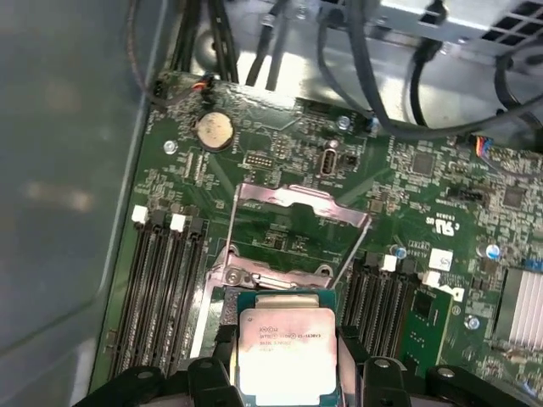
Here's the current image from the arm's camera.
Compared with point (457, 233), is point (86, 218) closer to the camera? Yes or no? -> Yes.
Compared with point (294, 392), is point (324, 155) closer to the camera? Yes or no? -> No.
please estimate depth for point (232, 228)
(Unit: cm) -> Close to 19.3 centimeters.
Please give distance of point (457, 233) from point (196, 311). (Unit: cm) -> Just about 16.0 centimeters.
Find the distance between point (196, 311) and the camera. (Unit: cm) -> I'd say 19.3 centimeters.
